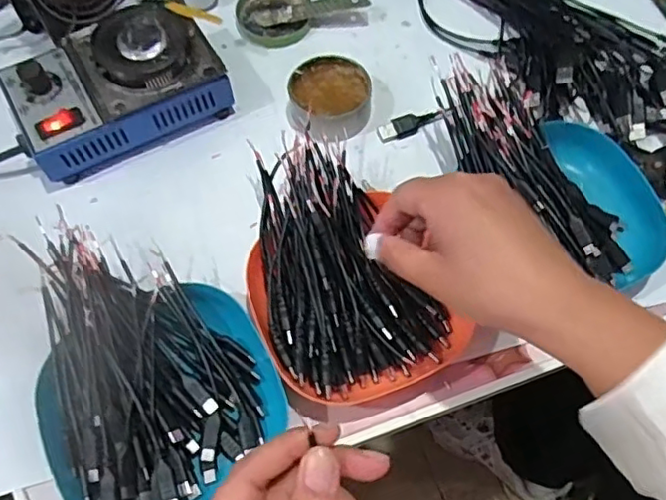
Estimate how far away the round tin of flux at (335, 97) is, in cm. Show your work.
Endpoints: (330, 55), (330, 140)
Real span ≈ 6.8 cm
Apparent span = 140 - 55 = 85 px
Focal length ≈ 610 px
Distance = focal length × real span / apparent span = 610 × 6.8 / 85 = 48.8 cm
